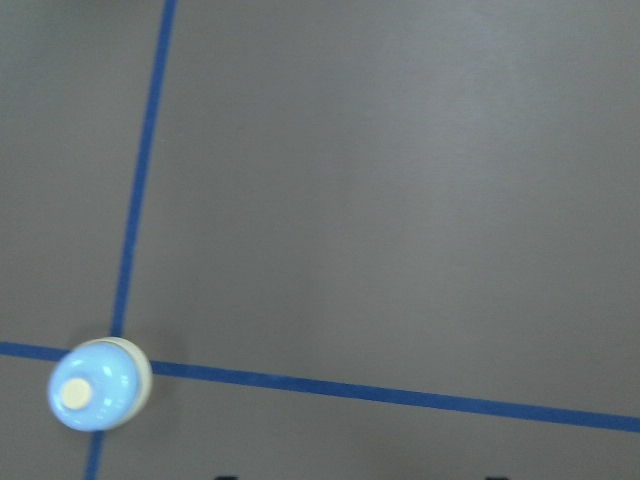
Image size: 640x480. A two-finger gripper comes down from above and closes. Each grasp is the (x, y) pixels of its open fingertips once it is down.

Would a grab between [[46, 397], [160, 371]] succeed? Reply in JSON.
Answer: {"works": true}

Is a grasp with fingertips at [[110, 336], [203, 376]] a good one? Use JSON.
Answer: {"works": false, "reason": "finger_hits_object"}

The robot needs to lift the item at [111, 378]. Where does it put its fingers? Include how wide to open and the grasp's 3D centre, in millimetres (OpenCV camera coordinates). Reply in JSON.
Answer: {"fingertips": [[86, 327], [120, 438]], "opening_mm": 81, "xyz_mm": [-154, 102, 327]}

